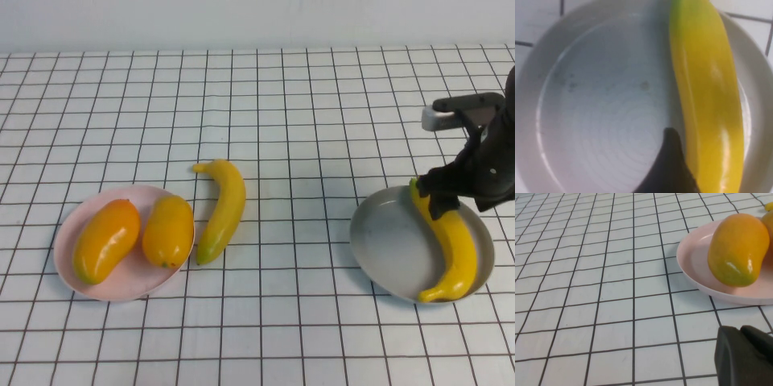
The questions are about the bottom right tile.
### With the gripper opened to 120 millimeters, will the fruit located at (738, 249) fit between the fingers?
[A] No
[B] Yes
[B] Yes

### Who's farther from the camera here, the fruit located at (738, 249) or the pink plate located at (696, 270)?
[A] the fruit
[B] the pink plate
[B] the pink plate

